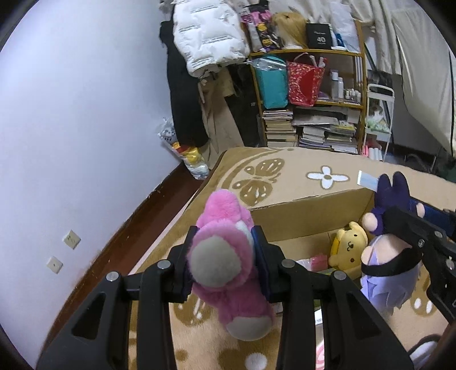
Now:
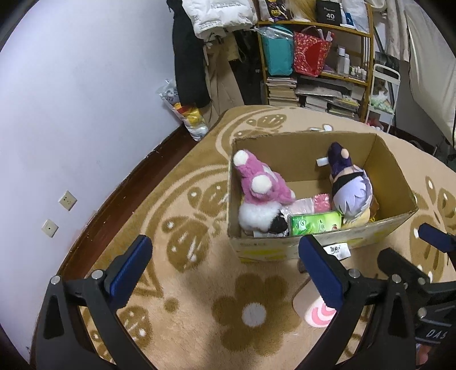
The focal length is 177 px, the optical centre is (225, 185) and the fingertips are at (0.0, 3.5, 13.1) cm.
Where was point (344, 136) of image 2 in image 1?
[342, 195]
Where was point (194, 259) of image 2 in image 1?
[199, 316]
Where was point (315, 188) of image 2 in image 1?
[313, 244]
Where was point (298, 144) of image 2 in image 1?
[295, 212]
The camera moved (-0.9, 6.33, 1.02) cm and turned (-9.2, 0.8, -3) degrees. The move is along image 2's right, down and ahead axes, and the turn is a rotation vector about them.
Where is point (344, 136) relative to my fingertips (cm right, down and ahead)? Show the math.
Same point in image 1: (342, 195)
Lens distortion: too large to triangulate
Estimated depth ≈ 21.2 cm
Right of the camera ≈ 17.8 cm
Down from the camera ≈ -7.5 cm
From the fingertips = (right, down, depth) - fingertips = (17.8, -7.5, 21.2) - (0.0, 3.5, 13.1) = (17.8, -11.0, 8.1) cm
Between the fingers? no
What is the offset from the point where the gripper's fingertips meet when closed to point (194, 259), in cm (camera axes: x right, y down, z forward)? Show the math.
Same point in image 1: (199, 316)
Lens distortion: too large to triangulate
Estimated depth ≈ 25.8 cm
Right of the camera ≈ -5.0 cm
Down from the camera ≈ 11.6 cm
From the fingertips = (right, down, depth) - fingertips = (-5.0, 11.6, 25.8) - (0.0, 3.5, 13.1) = (-5.0, 8.1, 12.7) cm
Between the fingers? no
